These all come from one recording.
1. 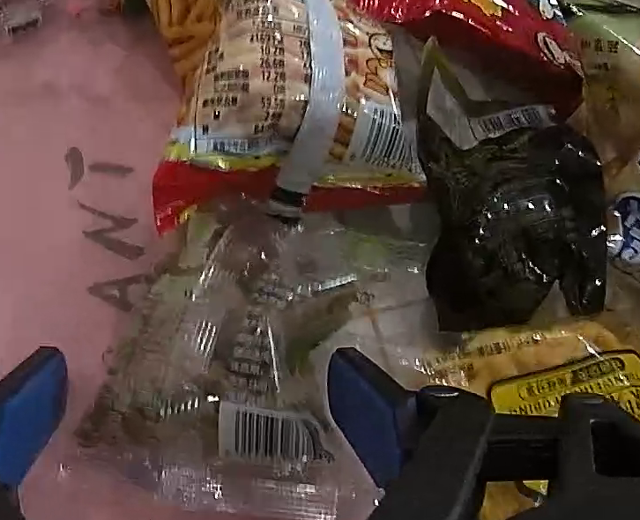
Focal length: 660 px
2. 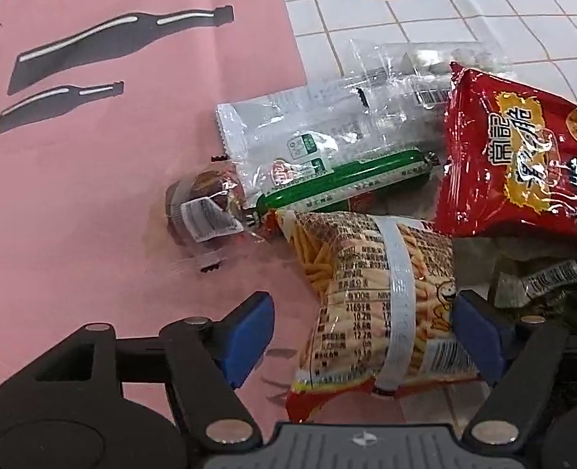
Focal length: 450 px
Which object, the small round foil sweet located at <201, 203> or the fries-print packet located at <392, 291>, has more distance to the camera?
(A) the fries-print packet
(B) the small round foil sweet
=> B
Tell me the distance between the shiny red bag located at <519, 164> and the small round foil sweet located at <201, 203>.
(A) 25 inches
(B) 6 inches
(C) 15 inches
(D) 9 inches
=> B
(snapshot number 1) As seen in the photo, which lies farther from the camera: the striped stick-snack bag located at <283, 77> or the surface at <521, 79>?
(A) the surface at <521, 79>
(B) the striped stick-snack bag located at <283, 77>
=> A
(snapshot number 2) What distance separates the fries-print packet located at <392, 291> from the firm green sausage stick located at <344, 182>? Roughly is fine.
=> 3 inches
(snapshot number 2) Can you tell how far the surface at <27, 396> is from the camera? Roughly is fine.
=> 3 inches
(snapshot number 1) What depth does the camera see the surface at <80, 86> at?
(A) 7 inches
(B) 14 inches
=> A
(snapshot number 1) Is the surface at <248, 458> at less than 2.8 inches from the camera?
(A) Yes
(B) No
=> B
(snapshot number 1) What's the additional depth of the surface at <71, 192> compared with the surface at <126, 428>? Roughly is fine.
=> 1 inch
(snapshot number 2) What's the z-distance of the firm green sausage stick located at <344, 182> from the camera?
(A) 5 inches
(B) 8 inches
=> B
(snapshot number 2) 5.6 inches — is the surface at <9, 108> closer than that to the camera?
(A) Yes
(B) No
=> B
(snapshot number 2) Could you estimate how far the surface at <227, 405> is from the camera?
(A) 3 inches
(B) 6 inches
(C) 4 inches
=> A
